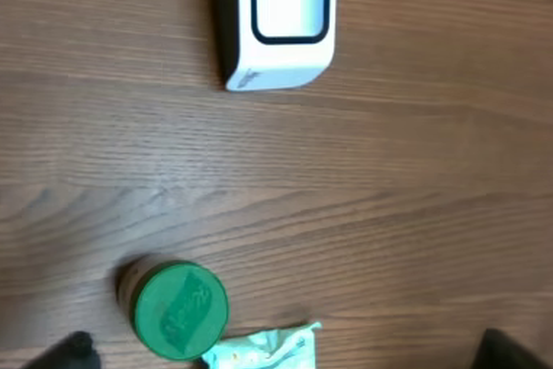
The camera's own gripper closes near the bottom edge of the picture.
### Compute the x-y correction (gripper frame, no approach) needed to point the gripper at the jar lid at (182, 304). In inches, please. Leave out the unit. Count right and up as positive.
(-1.9, -5.4)

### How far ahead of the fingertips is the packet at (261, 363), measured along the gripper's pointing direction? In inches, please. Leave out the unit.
8.8

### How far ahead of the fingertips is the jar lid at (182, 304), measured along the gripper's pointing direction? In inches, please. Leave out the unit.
7.2

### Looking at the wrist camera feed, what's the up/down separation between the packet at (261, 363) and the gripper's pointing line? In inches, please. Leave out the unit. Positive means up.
-9.2

